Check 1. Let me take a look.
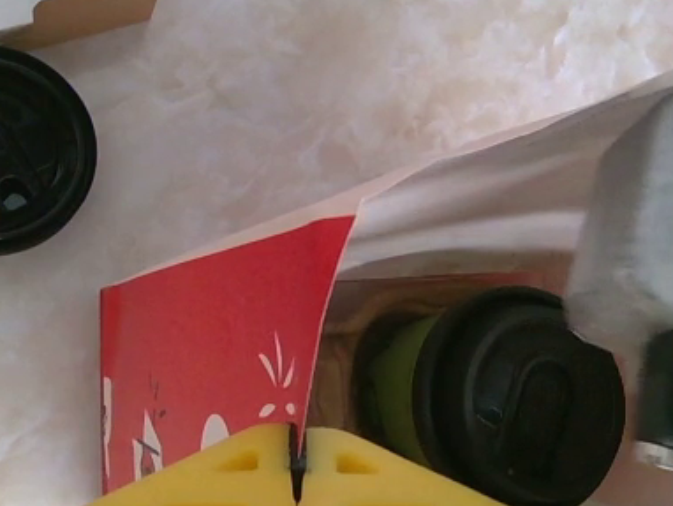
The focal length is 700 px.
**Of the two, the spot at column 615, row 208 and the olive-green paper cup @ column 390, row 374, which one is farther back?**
olive-green paper cup @ column 390, row 374

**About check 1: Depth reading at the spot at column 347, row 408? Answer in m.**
0.327

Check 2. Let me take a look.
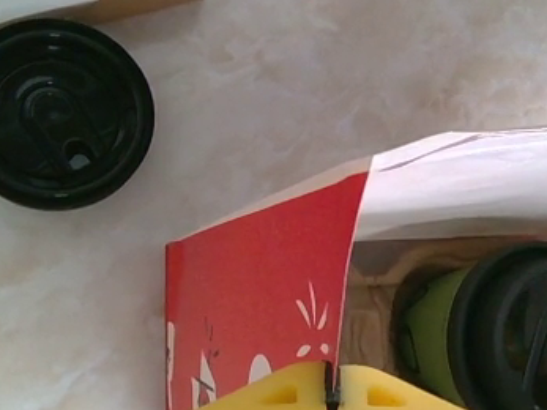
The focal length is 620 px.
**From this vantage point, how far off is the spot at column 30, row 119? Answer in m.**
0.309

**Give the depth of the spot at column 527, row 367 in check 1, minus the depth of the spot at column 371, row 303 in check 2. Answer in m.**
-0.061

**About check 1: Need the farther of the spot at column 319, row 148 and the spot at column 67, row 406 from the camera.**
spot at column 319, row 148

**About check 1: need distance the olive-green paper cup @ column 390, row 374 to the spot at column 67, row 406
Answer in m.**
0.150

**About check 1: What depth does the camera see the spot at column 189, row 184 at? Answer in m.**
0.350

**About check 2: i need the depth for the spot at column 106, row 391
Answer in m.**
0.326

